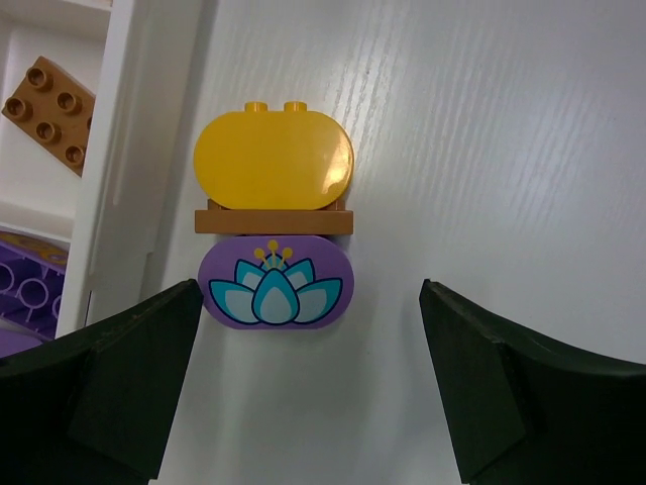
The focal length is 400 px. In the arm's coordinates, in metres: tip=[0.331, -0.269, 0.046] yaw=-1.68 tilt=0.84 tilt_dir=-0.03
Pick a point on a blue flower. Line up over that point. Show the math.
Blue flower: pixel (271, 283)
Going straight down, the gripper lands at: (311, 288)
Gap right in the image ≈ -0.016 m
Gap up in the image ≈ 0.002 m
Image right, in the arm's axes = (cos(yaw), sin(yaw)) = (cos(-1.68), sin(-1.68)) = (-0.109, -0.994)
Image up, in the arm's axes = (-sin(yaw), cos(yaw)) = (0.994, -0.109)
Move = gap right * image right + gap up * image up = -0.016 * (-0.109, -0.994) + 0.002 * (0.994, -0.109) = (0.004, 0.016) m
New position = tip + move = (0.331, -0.269) + (0.004, 0.016) = (0.335, -0.253) m
Length of the move = sqrt(0.004^2 + 0.016^2) = 0.016 m
Lined up to begin with (within 0.02 m)? 0.016 < 0.02, so yes
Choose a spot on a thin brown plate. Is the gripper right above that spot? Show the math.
Thin brown plate: pixel (275, 219)
Going straight down, the gripper lands at: (311, 288)
Gap right in the image ≈ -0.014 m
Gap up in the image ≈ 0.028 m
Image right, in the arm's axes = (cos(yaw), sin(yaw)) = (cos(-1.68), sin(-1.68)) = (-0.109, -0.994)
Image up, in the arm's axes = (-sin(yaw), cos(yaw)) = (0.994, -0.109)
Move = gap right * image right + gap up * image up = -0.014 * (-0.109, -0.994) + 0.028 * (0.994, -0.109) = (0.029, 0.011) m
New position = tip + move = (0.331, -0.269) + (0.029, 0.011) = (0.360, -0.258) m
Length of the move = sqrt(0.029^2 + 0.011^2) = 0.031 m
Lined up (within 0.02 m)? 0.031 >= 0.02, so no
